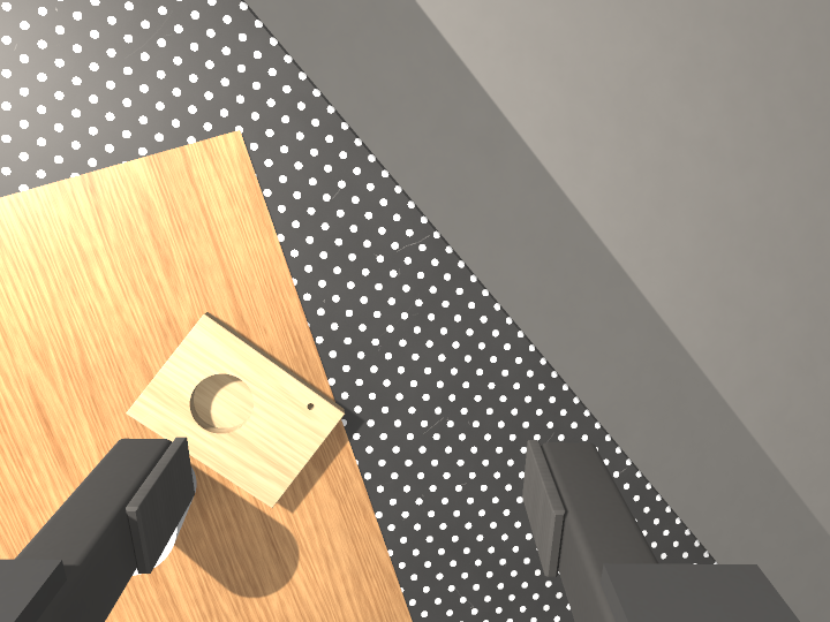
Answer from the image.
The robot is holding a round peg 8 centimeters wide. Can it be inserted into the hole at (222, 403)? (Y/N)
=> N
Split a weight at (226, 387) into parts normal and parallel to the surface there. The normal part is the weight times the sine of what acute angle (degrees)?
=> 90
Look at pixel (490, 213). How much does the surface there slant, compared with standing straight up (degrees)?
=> 90
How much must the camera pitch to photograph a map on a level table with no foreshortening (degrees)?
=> 12
